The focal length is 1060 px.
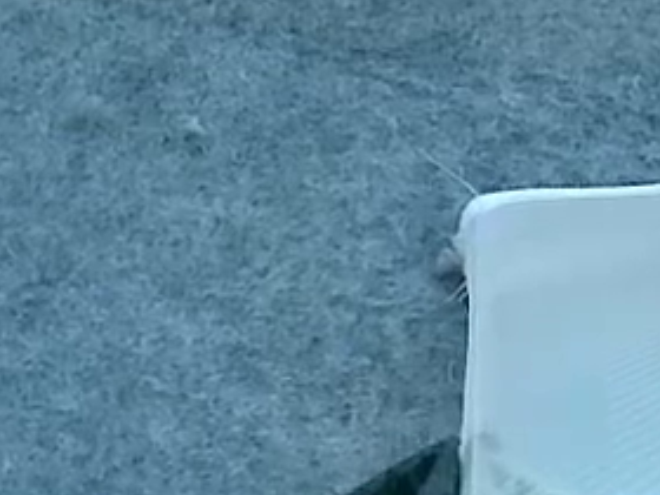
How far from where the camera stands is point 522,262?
268mm

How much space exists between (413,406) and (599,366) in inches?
2.06

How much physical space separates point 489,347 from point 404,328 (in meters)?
0.031

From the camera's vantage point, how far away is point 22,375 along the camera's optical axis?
0.292 m

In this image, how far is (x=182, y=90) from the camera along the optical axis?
0.968ft

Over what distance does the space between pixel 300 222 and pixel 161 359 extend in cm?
5.1

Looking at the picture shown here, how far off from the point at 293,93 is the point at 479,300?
2.97 inches

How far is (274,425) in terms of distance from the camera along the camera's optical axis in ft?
0.916

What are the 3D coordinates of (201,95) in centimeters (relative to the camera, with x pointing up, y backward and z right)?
(4.0, -29.4, -3.3)

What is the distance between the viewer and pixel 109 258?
291 mm

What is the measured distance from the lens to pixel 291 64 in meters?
0.292

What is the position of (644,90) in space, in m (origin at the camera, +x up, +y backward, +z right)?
(0.042, -0.279, 0.084)

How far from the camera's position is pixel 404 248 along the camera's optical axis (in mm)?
282

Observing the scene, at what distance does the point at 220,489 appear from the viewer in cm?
27.9

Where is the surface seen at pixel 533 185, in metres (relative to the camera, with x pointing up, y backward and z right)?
(0.017, -0.282, 0.054)

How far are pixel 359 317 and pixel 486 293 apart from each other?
1.37 inches

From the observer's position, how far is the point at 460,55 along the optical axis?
287 millimetres

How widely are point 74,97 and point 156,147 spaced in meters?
0.025
